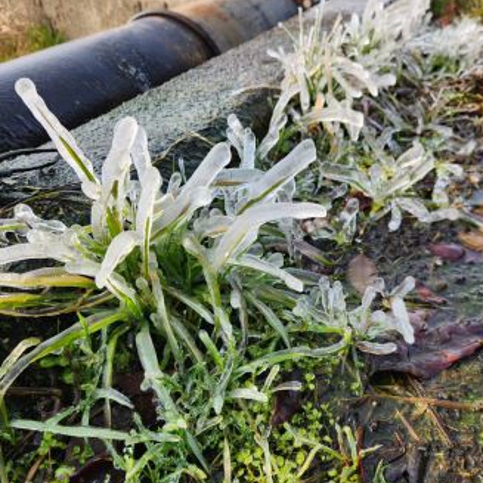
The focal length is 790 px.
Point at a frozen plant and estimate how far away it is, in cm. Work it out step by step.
Pixel: (321, 83)
Edges: (266, 155), (340, 18)
Apparent span = √((340 - 266)² + (155 - 18)²) = 156 px
Physical span ≈ 32.0 cm
Distance from the camera = focal length × physical span / apparent span = 790 × 32.0 / 156 = 162.1 cm
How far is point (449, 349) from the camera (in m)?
1.250
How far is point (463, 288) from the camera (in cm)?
134.7
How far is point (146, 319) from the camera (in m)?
1.197
